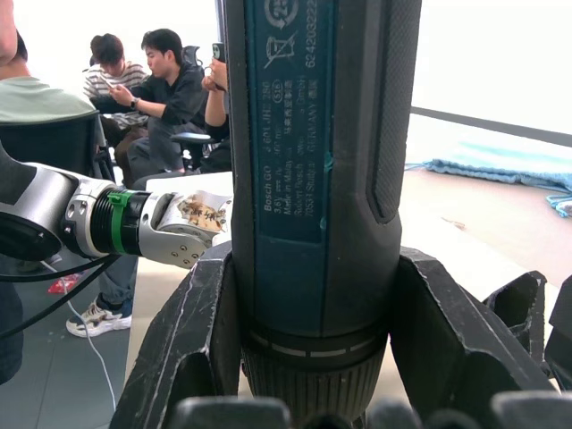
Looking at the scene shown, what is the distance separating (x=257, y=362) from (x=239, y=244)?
1.21 inches

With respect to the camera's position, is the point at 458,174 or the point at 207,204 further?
the point at 458,174

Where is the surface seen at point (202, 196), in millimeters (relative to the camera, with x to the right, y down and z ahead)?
(-71, -12, 287)

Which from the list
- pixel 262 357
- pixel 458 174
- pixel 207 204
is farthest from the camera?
pixel 458 174

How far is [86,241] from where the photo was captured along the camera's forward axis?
0.274 metres

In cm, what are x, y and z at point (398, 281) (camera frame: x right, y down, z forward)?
(2.5, 1.6, 8.0)

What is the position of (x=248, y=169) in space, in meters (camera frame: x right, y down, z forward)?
(-0.008, -0.008, 0.065)

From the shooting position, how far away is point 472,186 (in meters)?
0.591

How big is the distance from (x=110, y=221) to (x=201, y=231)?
0.075 metres

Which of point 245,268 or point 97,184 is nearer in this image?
point 245,268

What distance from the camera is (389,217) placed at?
67mm

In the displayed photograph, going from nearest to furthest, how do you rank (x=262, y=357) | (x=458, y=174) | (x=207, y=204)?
(x=262, y=357)
(x=207, y=204)
(x=458, y=174)

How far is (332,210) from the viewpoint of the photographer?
0.063 meters

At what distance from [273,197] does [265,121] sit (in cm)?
1.4

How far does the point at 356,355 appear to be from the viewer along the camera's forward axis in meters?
0.076

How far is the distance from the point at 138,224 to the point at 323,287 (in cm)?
23.8

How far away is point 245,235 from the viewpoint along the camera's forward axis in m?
0.070

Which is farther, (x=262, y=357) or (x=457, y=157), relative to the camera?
(x=457, y=157)

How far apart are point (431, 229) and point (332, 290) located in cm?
40.5

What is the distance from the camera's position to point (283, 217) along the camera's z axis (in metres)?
0.065

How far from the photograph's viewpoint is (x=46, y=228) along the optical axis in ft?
0.866

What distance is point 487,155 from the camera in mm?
689
